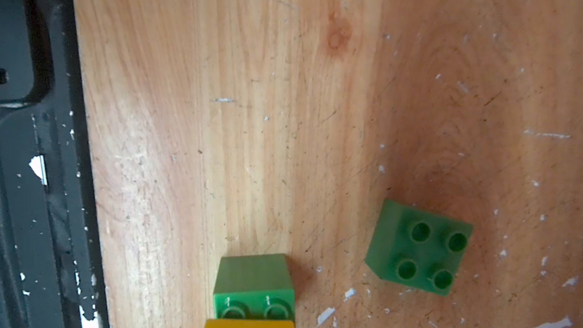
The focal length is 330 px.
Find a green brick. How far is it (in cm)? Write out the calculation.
Pixel: (420, 241)
Endpoints: (406, 285), (428, 213)
Size in the image = √((428 - 406)² + (285 - 213)²) = 75 px
Real size ≈ 3.0 cm
Depth = focal length · real size / size in the image = 330 · 3.0 / 75 = 13.2 cm
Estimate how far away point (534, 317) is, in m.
0.163
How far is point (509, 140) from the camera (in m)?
0.147
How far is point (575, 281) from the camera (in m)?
0.159
